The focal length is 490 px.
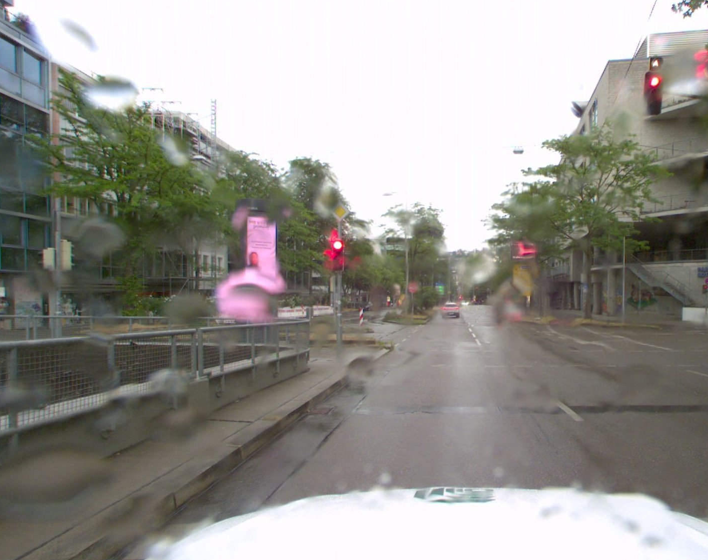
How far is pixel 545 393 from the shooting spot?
7888 mm

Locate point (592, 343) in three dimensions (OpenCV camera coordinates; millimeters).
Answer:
(9430, 2469, 17614)

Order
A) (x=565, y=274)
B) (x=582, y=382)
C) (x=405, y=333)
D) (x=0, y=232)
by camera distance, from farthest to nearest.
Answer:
(x=565, y=274) → (x=0, y=232) → (x=405, y=333) → (x=582, y=382)

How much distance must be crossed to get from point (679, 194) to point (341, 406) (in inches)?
1637

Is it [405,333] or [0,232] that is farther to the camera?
[0,232]

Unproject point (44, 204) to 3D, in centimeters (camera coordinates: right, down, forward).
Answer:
(-1725, -418, 3241)

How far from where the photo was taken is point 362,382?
984 centimetres

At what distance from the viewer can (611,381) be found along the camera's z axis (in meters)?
8.75

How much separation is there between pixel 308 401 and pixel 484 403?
2674 mm

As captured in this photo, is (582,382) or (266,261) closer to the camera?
(582,382)

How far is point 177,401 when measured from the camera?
6.03m

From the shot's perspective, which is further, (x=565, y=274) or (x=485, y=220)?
(x=565, y=274)

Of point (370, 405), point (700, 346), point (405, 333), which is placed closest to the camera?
point (370, 405)

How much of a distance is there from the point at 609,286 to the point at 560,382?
127 ft

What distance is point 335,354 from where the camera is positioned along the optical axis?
1475cm

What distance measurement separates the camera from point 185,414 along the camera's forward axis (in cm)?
624

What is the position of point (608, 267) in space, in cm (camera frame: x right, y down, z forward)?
(2410, -124, 4209)

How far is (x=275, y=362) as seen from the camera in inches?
355

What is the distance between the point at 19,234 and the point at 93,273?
4.79 meters

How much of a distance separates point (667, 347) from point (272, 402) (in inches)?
575

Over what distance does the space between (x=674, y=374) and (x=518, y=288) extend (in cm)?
3146

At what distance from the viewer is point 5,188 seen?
29937 mm

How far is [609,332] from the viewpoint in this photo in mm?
24764
